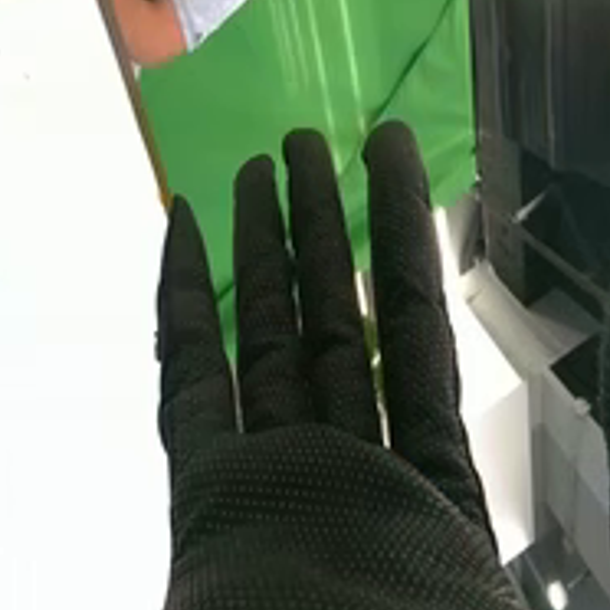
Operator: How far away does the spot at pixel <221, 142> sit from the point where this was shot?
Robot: roughly 4.1 ft
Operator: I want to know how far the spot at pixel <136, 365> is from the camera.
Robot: roughly 1.0 ft
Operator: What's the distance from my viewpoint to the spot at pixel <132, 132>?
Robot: roughly 1.3 ft
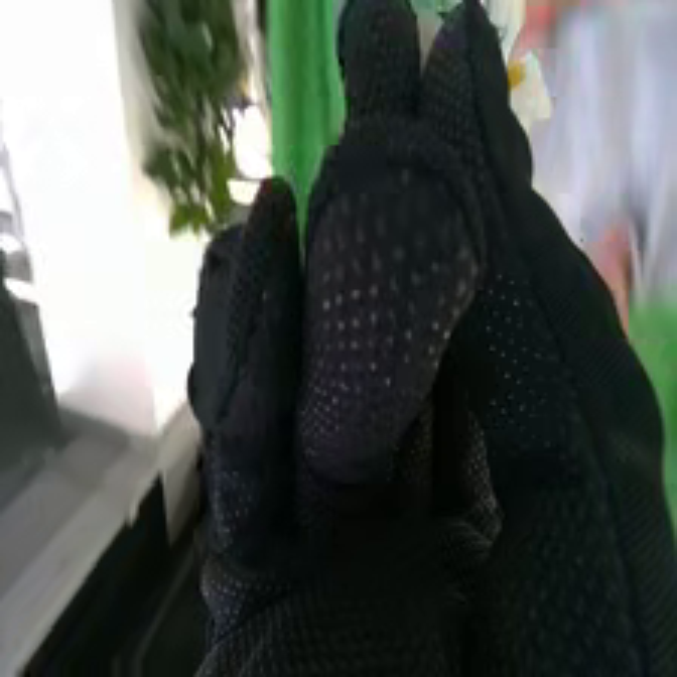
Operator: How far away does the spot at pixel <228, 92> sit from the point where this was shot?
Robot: roughly 5.5 ft
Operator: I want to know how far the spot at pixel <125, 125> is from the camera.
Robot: roughly 5.0 ft
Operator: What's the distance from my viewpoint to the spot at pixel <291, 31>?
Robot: roughly 3.5 ft
